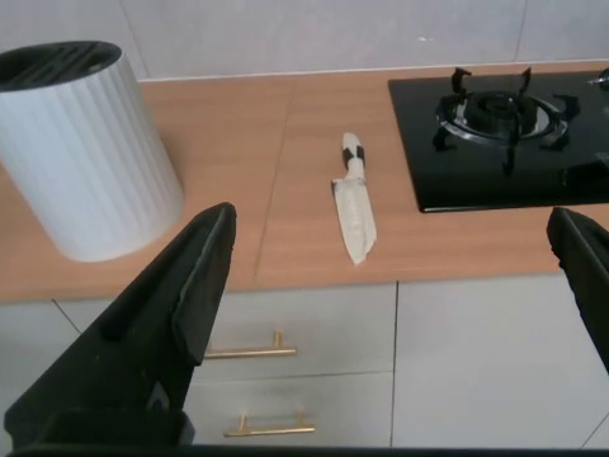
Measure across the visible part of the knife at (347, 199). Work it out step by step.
True size ≈ 4.4 cm
Opposite edges: (335, 201), (369, 196)
Size in the image = √((369 - 335)² + (201 - 196)²) = 34 px
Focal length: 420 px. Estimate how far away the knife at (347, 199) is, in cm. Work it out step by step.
Depth = focal length · true size / size in the image = 420 · 4.4 / 34 = 54.4 cm
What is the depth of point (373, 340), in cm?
56.7
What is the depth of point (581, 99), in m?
0.757
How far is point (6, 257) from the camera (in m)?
0.472
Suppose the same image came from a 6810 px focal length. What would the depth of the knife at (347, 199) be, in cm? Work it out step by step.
Depth = focal length · true size / size in the image = 6810 · 4.4 / 34 = 881.3 cm
